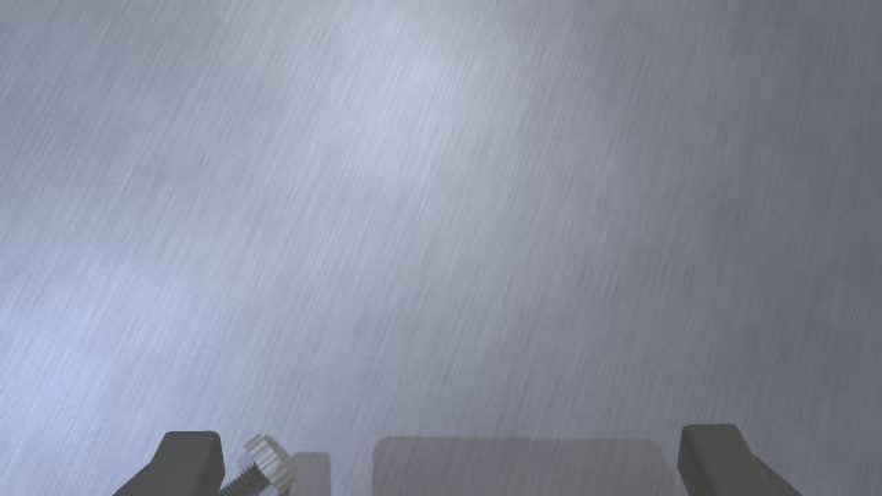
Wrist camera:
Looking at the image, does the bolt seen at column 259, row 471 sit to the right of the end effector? No
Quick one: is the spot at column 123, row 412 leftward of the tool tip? Yes
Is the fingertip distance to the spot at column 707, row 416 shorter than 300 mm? Yes
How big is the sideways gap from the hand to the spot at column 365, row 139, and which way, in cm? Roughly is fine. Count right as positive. -2
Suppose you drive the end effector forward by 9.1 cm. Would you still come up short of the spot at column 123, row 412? No
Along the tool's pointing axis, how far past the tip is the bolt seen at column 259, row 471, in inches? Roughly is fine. 2
